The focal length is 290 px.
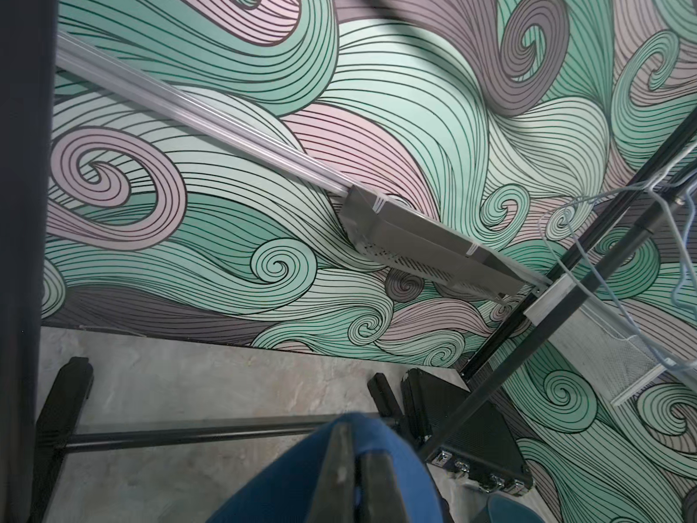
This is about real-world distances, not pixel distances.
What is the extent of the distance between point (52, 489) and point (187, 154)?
15.94 inches

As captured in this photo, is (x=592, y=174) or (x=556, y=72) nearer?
(x=556, y=72)

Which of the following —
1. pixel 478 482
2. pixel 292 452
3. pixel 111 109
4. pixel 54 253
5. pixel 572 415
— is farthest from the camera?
pixel 572 415

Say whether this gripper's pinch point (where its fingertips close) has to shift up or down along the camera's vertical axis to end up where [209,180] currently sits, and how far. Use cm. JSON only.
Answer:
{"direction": "up", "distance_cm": 17.0}

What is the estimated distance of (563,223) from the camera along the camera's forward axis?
0.779 metres

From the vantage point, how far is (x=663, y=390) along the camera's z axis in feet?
2.142

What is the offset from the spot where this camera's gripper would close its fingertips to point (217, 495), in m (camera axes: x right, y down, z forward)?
(-0.182, 0.251, 0.307)

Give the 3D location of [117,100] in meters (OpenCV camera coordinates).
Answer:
(-0.293, -0.192, 0.380)

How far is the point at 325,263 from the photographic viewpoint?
622mm

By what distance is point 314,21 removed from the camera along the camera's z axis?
1.293 ft

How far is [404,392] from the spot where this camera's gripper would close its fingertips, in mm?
723

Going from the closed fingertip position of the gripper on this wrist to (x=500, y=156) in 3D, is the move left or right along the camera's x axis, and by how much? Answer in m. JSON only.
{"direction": "right", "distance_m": 0.312}

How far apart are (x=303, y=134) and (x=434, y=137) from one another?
9.36 inches

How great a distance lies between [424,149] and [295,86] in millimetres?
249

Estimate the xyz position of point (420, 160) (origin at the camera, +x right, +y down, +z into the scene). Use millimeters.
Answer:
(136, -178, 553)

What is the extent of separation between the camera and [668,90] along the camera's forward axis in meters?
0.633

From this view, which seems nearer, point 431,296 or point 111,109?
point 111,109

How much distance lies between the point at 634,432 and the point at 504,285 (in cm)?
50.4

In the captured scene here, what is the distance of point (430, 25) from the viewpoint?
436mm

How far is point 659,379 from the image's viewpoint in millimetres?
662

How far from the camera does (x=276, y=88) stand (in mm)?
420

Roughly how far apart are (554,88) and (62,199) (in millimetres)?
837

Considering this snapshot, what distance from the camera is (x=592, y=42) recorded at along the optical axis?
1.728 feet

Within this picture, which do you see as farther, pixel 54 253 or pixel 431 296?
pixel 431 296

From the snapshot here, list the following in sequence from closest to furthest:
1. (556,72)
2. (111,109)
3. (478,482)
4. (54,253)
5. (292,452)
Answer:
(292,452) < (111,109) < (54,253) < (556,72) < (478,482)

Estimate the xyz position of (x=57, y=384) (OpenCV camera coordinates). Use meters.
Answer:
(-0.383, 0.152, 0.388)

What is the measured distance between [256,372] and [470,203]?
566 mm
